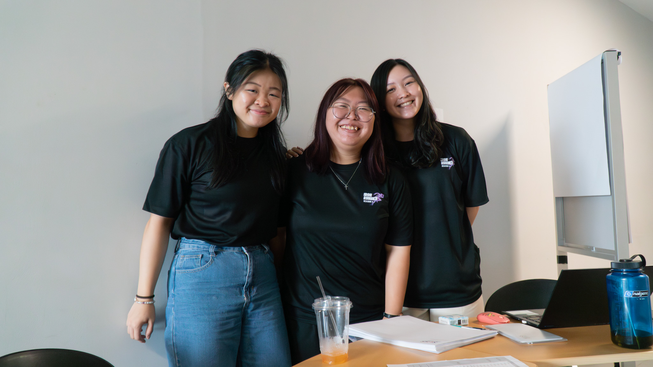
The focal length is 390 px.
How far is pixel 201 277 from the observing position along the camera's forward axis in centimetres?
145

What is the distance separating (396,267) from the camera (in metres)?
1.72

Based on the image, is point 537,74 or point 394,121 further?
point 537,74

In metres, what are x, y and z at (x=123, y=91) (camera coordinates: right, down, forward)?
(-0.87, -0.40, 1.68)

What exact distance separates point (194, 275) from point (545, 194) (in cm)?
257

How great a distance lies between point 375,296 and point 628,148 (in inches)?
113

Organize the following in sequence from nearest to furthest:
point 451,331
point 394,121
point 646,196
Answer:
1. point 451,331
2. point 394,121
3. point 646,196

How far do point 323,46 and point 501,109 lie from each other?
4.58ft

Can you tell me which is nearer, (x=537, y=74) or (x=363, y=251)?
(x=363, y=251)

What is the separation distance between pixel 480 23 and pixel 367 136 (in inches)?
65.4

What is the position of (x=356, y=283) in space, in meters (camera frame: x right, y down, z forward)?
(0.13, 0.42, 1.65)

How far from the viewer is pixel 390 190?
1768mm

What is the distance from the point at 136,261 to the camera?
5.59 feet

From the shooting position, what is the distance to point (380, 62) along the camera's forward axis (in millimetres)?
2438

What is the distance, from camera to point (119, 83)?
167cm

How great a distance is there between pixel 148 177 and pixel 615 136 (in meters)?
2.33

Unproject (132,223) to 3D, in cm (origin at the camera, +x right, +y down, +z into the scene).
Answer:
(-85, 17, 170)

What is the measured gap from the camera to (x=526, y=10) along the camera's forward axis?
2.92 m

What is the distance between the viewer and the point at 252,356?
5.17ft

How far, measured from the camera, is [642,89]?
3.33 metres

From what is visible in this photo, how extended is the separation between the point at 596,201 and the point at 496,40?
4.32 feet

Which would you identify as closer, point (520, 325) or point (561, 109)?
point (520, 325)

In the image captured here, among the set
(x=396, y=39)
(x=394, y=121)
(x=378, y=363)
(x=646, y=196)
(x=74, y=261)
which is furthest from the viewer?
(x=646, y=196)
